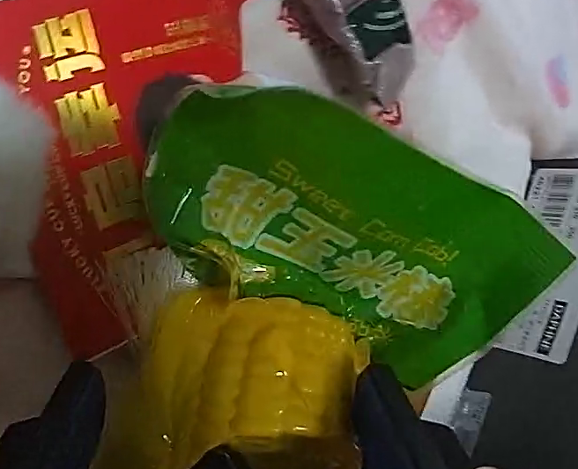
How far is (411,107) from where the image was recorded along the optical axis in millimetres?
184

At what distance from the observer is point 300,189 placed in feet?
0.37

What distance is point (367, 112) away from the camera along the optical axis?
17.1cm

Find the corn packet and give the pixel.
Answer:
[317, 236]

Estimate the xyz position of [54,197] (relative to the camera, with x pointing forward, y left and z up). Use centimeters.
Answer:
(10.6, 4.9, 0.8)

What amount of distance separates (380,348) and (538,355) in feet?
0.33

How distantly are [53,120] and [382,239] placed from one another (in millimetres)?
78

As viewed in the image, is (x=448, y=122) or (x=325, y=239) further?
(x=448, y=122)

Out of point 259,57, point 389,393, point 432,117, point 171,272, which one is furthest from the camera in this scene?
point 432,117

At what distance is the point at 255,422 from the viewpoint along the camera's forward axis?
103 mm

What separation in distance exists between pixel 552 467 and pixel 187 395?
14.4 cm

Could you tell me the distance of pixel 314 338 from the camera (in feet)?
0.39

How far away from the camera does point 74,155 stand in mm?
109

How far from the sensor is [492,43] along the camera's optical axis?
204 mm

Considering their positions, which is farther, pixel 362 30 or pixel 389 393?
pixel 362 30

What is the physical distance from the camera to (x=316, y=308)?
127 mm

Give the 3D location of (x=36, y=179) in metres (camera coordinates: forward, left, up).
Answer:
(0.100, 0.050, 0.011)

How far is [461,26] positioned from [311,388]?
152 millimetres
